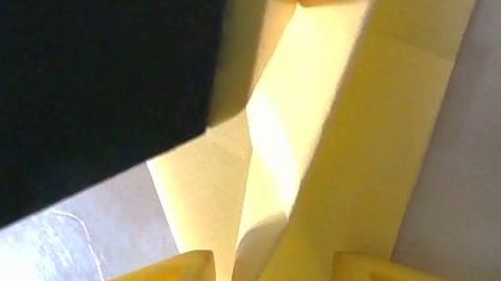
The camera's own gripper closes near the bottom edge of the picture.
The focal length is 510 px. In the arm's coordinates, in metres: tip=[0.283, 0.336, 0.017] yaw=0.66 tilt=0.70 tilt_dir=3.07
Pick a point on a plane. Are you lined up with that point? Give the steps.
Plane: pixel (378, 156)
Where the gripper would land if it went straight down: (281, 274)
Gap right in the picture ≈ 0.018 m
Gap up in the picture ≈ 0.023 m
Picture right, in the arm's axes = (cos(yaw), sin(yaw)) = (cos(0.66), sin(0.66)) = (0.790, 0.613)
Picture up, in the arm's axes = (-sin(yaw), cos(yaw)) = (-0.613, 0.790)
Move = gap right × picture right + gap up × picture up = 0.018 × (0.790, 0.613) + 0.023 × (-0.613, 0.790) = (0.000, 0.029) m
Target = tip + move = (0.283, 0.336) + (0.000, 0.029) = (0.283, 0.365) m
Length of the move = √(0.000² + 0.029²) = 0.029 m
Lined up (within 0.02 m)? 0.029 ≥ 0.02, so no
